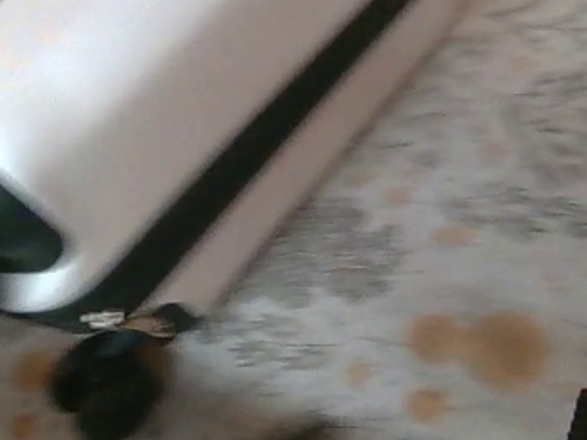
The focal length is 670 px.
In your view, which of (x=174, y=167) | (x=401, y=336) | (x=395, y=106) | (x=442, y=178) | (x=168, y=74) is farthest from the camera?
(x=395, y=106)

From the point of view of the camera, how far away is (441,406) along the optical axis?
1.265 feet

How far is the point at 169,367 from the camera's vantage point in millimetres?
442

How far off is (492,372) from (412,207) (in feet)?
0.376

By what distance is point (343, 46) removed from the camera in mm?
360

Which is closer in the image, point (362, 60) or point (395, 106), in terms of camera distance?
point (362, 60)

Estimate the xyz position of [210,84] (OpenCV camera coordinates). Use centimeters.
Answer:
(-3.8, -6.2, 30.3)

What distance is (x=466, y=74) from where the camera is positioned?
0.465 m

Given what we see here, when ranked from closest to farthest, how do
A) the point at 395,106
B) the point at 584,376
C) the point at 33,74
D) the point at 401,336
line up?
the point at 33,74
the point at 584,376
the point at 401,336
the point at 395,106

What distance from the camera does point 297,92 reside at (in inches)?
13.87

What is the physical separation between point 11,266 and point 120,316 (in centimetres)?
6.4

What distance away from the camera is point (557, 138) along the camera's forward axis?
428mm

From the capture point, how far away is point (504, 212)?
419 mm

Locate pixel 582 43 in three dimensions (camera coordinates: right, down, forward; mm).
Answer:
(193, -119, 449)

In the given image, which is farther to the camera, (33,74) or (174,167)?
(174,167)

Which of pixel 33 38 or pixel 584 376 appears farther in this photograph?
pixel 584 376

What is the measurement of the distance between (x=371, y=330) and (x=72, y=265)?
19.2 cm

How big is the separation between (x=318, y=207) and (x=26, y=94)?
9.31 inches

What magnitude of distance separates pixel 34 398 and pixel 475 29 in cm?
40.7

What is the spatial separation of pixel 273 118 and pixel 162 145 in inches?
2.81

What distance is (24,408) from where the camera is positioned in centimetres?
46.0

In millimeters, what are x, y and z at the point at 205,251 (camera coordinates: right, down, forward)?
(-49, 17, 368)

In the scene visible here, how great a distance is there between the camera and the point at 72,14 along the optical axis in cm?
26.8
